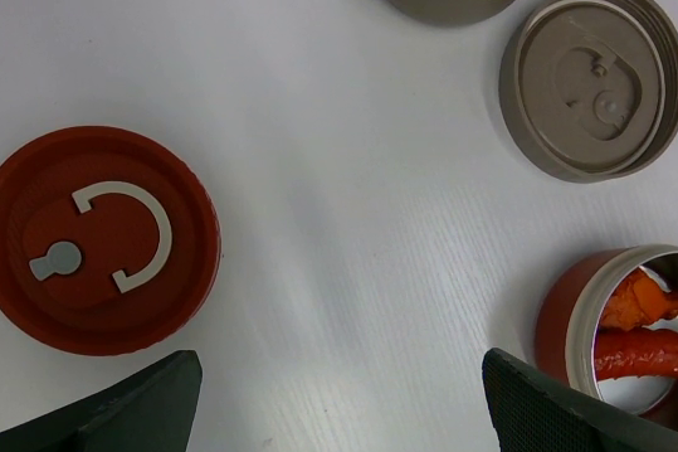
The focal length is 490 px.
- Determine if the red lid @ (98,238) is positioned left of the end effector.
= Yes.
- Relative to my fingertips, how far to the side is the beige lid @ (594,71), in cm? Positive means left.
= -15.7
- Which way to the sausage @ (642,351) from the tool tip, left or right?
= right
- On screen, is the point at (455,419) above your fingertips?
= No.
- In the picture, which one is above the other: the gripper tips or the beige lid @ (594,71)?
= The beige lid @ (594,71).
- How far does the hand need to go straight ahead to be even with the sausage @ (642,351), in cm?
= 7.6
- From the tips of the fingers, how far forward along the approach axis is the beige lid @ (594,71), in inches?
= 8.6
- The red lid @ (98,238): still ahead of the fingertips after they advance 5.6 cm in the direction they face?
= Yes.
